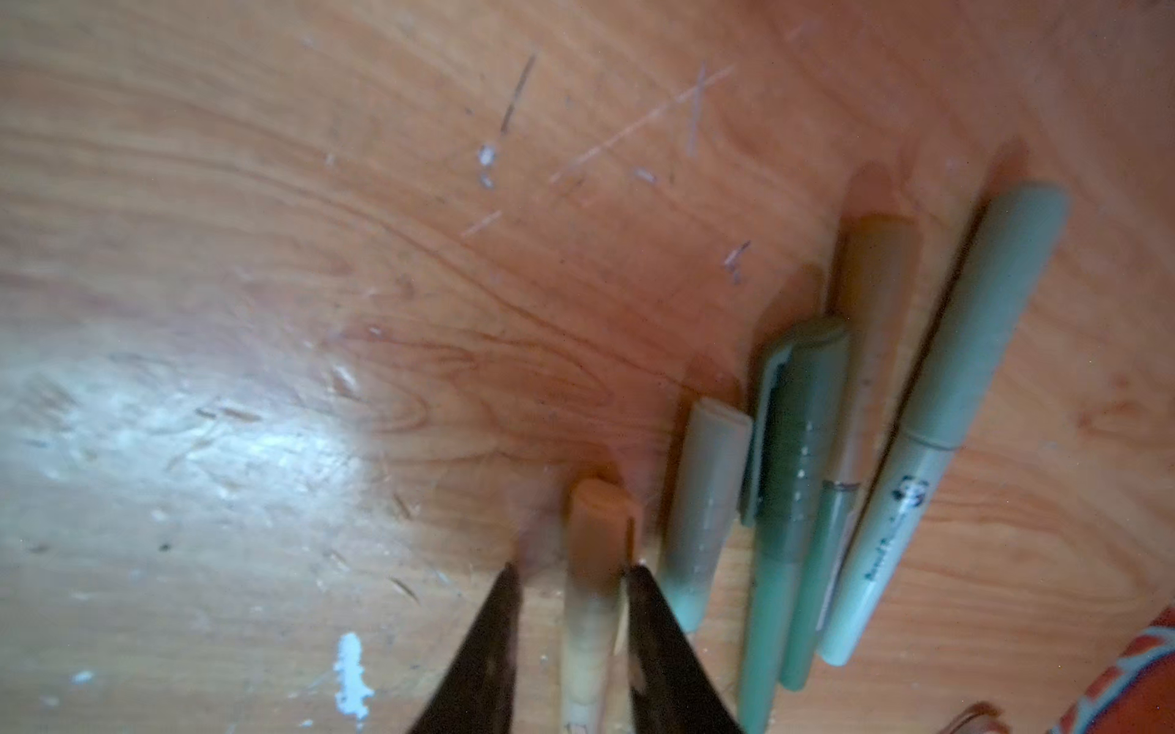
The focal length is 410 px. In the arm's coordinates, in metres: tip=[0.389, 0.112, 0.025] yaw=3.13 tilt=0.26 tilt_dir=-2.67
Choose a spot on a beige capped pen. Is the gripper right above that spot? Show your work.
Beige capped pen: at (593, 540)
Where the gripper would land: (570, 590)
Offset right in the picture ≈ 0.005 m
Offset up in the picture ≈ 0.015 m
Picture right, in the arm's axes = (cos(yaw), sin(yaw)) = (cos(3.13), sin(3.13)) = (-1.000, 0.012)
Picture up, in the arm's axes = (-sin(yaw), cos(yaw)) = (-0.012, -1.000)
Move = offset right * picture right + offset up * picture up = 0.005 * (-1.000, 0.012) + 0.015 * (-0.012, -1.000) = (-0.005, -0.015) m
New position = tip + move = (0.389, 0.112) + (-0.005, -0.015) = (0.384, 0.097) m
Distance to move = sqrt((-0.005)^2 + (-0.015)^2) = 0.016 m
Lined up (within 0.02 m)? 0.016 < 0.02, so yes
